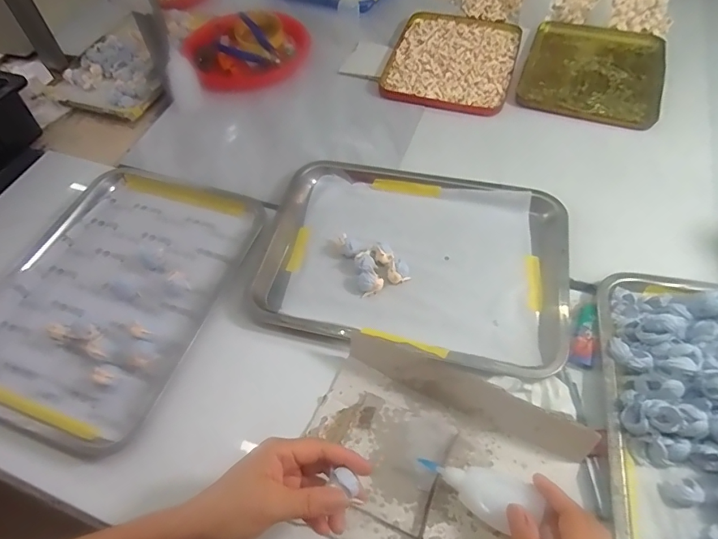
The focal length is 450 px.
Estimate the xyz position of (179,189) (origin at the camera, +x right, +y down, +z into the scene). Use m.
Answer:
(-0.257, -0.113, 0.640)

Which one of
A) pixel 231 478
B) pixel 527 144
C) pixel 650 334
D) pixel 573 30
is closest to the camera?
pixel 231 478

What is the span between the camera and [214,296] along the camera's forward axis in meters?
0.526

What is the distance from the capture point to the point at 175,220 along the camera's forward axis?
604 millimetres

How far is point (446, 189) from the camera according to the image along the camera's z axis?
2.026 feet

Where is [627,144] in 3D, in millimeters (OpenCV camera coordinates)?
(377, -174, 678)

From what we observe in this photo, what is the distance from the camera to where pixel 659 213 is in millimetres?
614

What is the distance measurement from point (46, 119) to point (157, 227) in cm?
39.7

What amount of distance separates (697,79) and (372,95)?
51.6 cm

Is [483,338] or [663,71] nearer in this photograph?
[483,338]

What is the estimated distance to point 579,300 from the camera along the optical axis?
522mm

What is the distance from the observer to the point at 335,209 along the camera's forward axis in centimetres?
60.5

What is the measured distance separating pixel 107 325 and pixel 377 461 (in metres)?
0.339

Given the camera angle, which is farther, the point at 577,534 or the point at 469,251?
the point at 469,251

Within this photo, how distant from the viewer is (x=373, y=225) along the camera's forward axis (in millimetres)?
587

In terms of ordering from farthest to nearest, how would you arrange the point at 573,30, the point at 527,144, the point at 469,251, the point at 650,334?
the point at 573,30 → the point at 527,144 → the point at 469,251 → the point at 650,334

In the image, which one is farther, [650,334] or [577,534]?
[650,334]

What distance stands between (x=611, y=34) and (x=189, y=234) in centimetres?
79.2

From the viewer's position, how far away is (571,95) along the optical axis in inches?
29.62

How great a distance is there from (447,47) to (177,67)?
1.498 feet

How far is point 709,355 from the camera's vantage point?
0.438m

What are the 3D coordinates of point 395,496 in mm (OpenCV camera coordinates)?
(32, 203, 400)

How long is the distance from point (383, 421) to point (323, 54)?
65.5 cm
